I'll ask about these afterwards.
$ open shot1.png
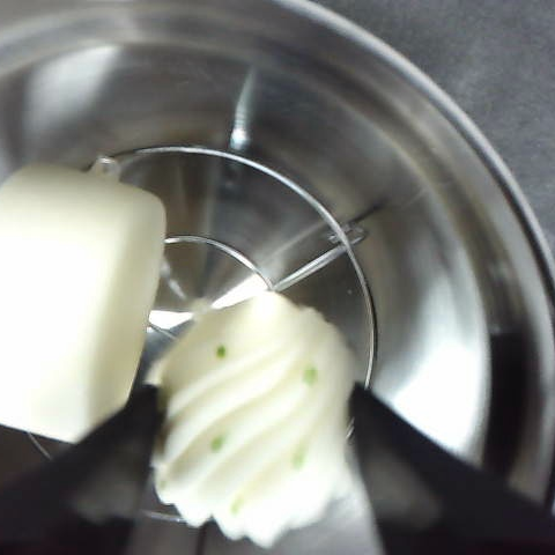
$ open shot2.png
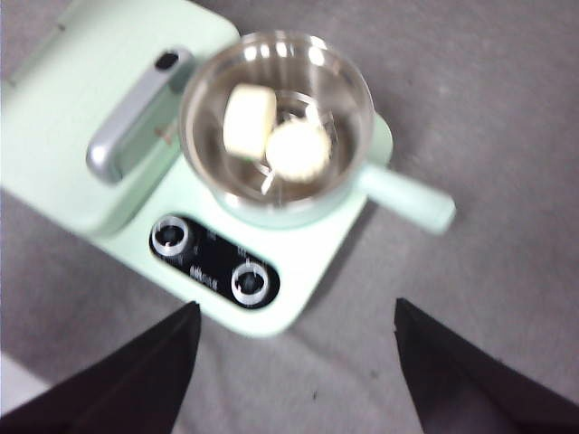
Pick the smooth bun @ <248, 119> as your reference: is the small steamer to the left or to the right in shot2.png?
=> Right.
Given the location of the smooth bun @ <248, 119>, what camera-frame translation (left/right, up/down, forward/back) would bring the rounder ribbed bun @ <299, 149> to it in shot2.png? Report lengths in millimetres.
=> Left by 42 millimeters; up by 25 millimeters; forward by 4 millimeters.
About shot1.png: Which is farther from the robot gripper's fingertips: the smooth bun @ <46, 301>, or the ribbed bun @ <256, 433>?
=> The smooth bun.
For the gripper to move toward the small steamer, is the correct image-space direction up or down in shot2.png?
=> Up.
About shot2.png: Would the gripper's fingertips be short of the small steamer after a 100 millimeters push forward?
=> Yes.
